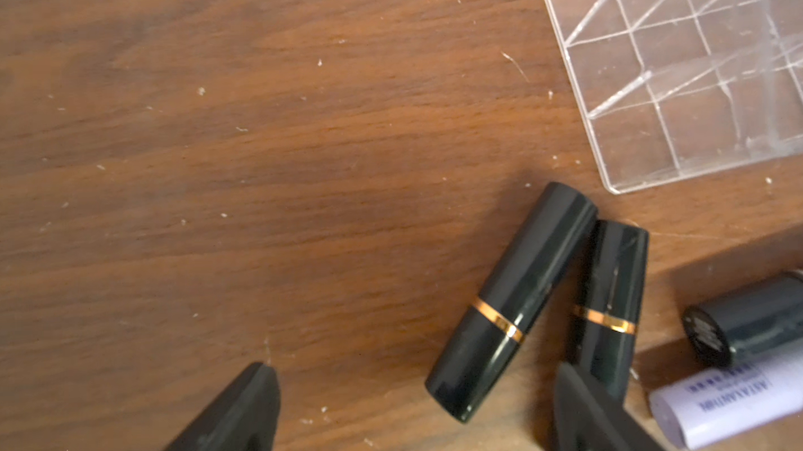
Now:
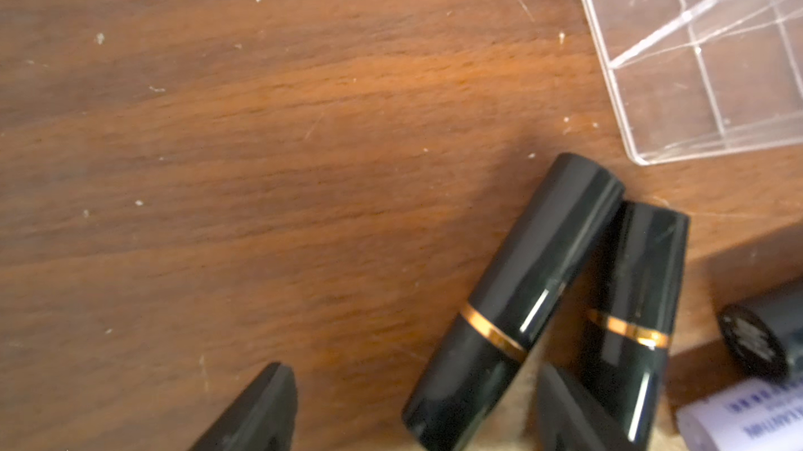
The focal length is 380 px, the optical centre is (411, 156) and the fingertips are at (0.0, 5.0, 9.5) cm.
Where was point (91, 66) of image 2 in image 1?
[194, 111]
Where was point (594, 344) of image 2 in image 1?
[577, 333]
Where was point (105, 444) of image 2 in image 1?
[187, 406]
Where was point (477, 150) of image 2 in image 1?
[484, 180]
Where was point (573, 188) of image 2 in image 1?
[558, 209]
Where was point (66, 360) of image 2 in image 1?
[162, 337]
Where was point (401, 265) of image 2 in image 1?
[425, 269]
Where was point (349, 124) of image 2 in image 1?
[386, 158]
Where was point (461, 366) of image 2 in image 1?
[470, 353]
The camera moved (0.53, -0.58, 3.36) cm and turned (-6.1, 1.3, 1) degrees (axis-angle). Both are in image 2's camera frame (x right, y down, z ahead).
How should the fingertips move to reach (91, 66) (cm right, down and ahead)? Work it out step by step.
In image 1: (194, 111)
Lens distortion: small
With the camera's turn undone = (194, 111) rotated by (6.1, -1.3, -1) degrees = (177, 72)
Disparity in x = 177 - 91 = 86 px
Pixels from centre = 177 - 411 = -234 px
Depth = (focal length * move right - pixels from centre * move ahead) / disparity = (380 * 0.53 - (-234) * 3.36) / 86 = (201.4 - (-786.24)) / 86 = 987.64 / 86 = 11.5 cm
Right of the camera = (x - centre x) * depth / focal length = (91 - 411) * 11.5 / 380 = -9.7 cm
Down from the camera = (y - centre y) * depth / focal length = (66 - 156) * 11.5 / 380 = -2.7 cm
Offset = (right, down, depth) - fingertips = (-9.7, -2.7, 11.5) - (0.0, 5.0, 9.5) = (-9.7, -7.7, 2.0) cm
Between the fingers? no
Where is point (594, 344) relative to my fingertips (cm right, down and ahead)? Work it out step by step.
In image 1: (577, 333)
Lens distortion: small
With the camera's turn undone = (577, 333) rotated by (6.1, -1.3, -1) degrees = (563, 282)
Disparity in y = 282 - 344 = -62 px
Pixels from centre = 282 - 156 = 126 px
Depth = (focal length * move down - pixels from centre * move ahead) / disparity = (380 * (-0.58) - 126 * 3.36) / (-62) = (-220.4 - 423.36) / (-62) = -643.76 / (-62) = 10.4 cm
Right of the camera ~ 5.0 cm
Down from the camera ~ 4.8 cm
Offset = (right, down, depth) - fingertips = (5.0, 4.8, 10.4) - (0.0, 5.0, 9.5) = (5.0, -0.2, 0.9) cm
Between the fingers? maybe
